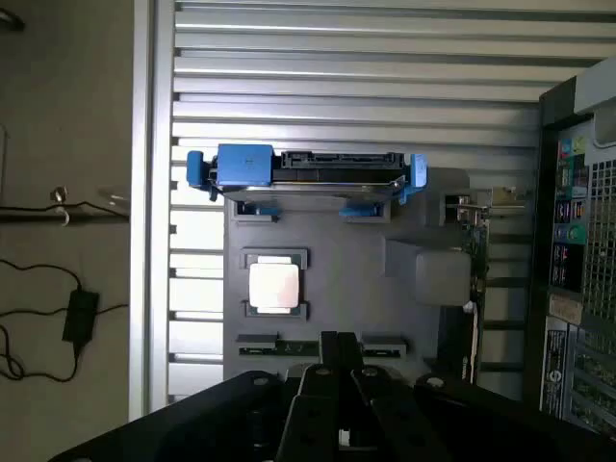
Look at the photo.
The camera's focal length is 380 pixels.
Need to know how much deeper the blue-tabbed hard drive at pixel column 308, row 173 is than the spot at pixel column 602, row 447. about 111mm
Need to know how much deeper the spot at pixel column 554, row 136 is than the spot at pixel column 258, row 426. about 218mm
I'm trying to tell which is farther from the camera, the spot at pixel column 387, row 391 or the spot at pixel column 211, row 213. the spot at pixel column 211, row 213
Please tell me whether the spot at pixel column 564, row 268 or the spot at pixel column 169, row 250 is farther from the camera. the spot at pixel column 169, row 250
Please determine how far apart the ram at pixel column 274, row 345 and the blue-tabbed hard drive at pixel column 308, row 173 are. about 181mm
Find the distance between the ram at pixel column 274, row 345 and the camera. about 317mm
